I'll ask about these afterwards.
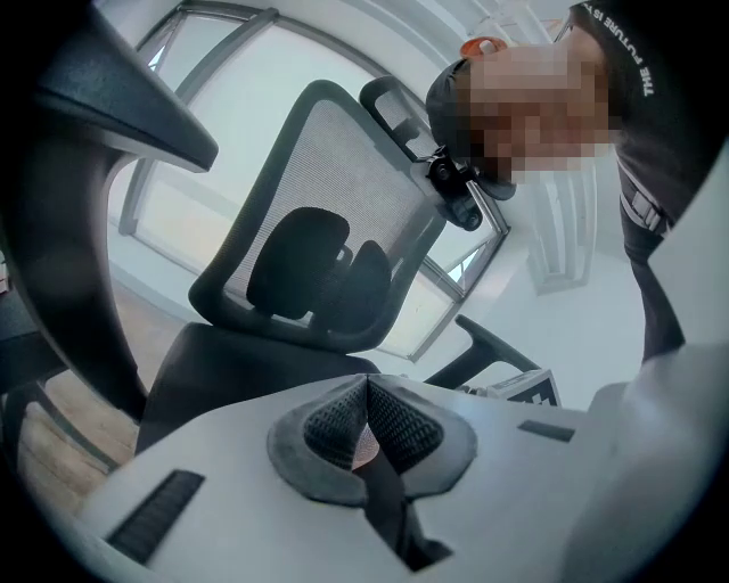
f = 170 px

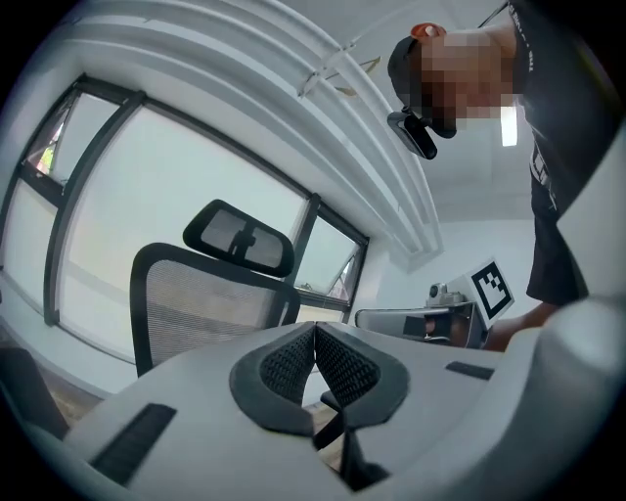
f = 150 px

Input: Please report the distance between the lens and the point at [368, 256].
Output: Roughly 1.737 metres
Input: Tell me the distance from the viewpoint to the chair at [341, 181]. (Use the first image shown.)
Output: Roughly 0.328 metres
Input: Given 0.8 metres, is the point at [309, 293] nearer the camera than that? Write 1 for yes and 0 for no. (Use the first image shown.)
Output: 1
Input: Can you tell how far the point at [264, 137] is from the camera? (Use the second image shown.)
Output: Roughly 0.798 metres
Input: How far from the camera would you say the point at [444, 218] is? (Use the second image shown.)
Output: Roughly 1.982 metres
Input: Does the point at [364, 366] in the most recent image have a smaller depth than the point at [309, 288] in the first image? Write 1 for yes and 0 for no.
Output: 1
